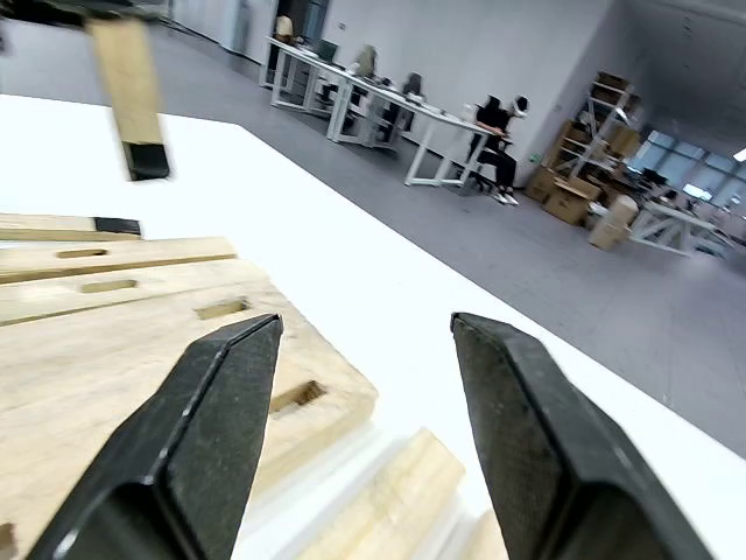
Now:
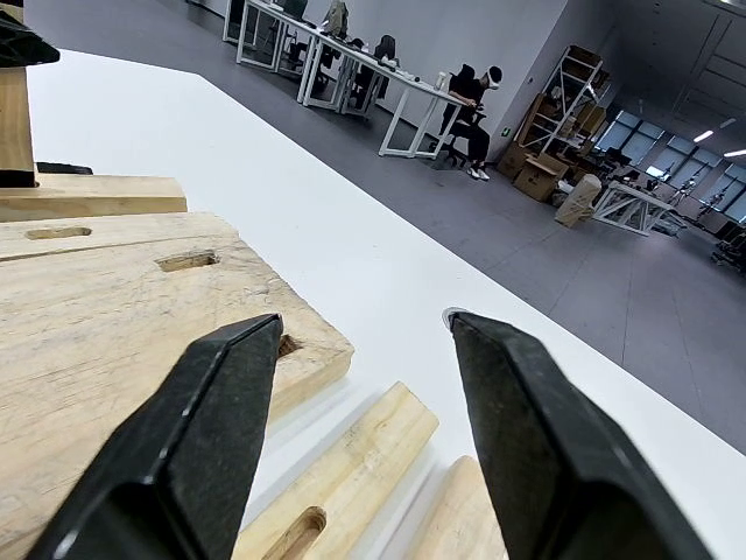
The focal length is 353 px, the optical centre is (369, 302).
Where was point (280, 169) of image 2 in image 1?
[309, 211]
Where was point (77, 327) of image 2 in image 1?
[122, 377]
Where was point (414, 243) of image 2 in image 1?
[439, 278]
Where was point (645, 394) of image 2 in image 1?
[690, 438]
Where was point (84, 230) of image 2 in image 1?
[131, 282]
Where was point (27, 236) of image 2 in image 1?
[81, 290]
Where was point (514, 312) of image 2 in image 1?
hidden
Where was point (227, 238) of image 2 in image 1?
[259, 284]
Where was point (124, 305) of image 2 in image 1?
[164, 354]
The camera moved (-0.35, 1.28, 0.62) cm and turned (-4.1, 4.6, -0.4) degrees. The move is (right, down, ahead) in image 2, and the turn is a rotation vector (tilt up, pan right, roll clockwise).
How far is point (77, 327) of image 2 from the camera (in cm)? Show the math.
Match in image 1: (122, 377)
Lens distortion: small
With the camera's turn undone = (122, 377) rotated by (4.1, -4.6, 0.4) degrees = (80, 353)
Disparity in y = 353 - 327 = 26 px
Pixels from centre = 353 - 302 = 51 px
Depth = (focal length * move down - pixels from centre * move ahead) / disparity = (353 * 1.28 - 51 * 0.62) / 26 = (451.84 - 31.62) / 26 = 420.22 / 26 = 16.2 cm
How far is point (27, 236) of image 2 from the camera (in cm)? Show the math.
Match in image 1: (81, 290)
Lens distortion: small
With the camera's turn undone = (81, 290) rotated by (4.1, -4.6, 0.4) degrees = (29, 260)
Disparity in y = 260 - 236 = 24 px
Pixels from centre = 260 - 302 = -42 px
Depth = (focal length * move down - pixels from centre * move ahead) / disparity = (353 * 1.28 - (-42) * 0.62) / 24 = (451.84 - (-26.04)) / 24 = 477.88 / 24 = 19.9 cm
